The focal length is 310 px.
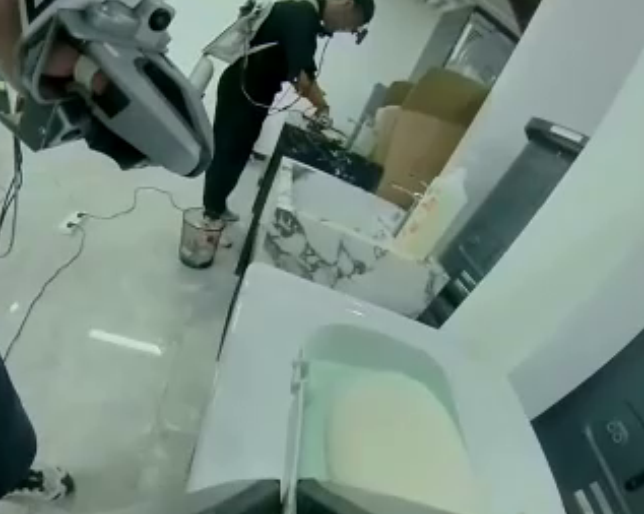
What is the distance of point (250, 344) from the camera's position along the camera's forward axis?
1.047ft

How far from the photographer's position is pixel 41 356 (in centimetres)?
81.9

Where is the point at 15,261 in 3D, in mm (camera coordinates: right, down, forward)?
(-1432, -63, 1081)

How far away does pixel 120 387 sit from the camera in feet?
2.913

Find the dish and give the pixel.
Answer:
(391, 425)

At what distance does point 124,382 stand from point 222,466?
98.7 cm

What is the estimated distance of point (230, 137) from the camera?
145.4 cm

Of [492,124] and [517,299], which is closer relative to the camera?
[517,299]

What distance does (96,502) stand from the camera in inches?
21.73

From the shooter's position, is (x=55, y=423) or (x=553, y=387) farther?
(x=55, y=423)

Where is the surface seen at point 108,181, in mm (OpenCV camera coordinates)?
(-1523, -612, 1987)

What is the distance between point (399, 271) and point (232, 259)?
4.265 ft

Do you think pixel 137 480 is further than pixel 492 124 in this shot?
No

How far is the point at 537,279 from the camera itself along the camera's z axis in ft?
1.686

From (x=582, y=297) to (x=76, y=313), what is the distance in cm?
156.4

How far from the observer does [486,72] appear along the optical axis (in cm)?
186.7

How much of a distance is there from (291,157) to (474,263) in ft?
2.971

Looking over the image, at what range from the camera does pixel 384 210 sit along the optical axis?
1118 mm
